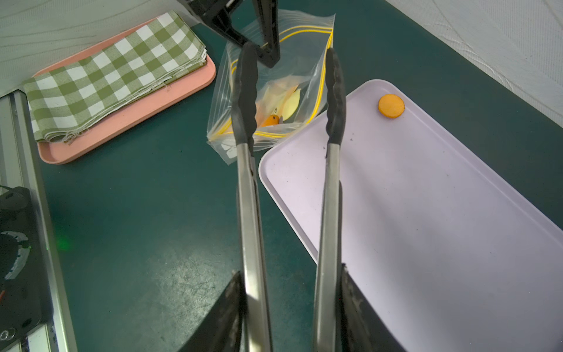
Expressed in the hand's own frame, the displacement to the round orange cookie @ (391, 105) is seventeen centimetres right, three centimetres up and twenty-eight centimetres forward.
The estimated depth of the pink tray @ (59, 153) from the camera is thirty-two centimetres.
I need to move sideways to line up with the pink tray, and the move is thirty-eight centimetres left.
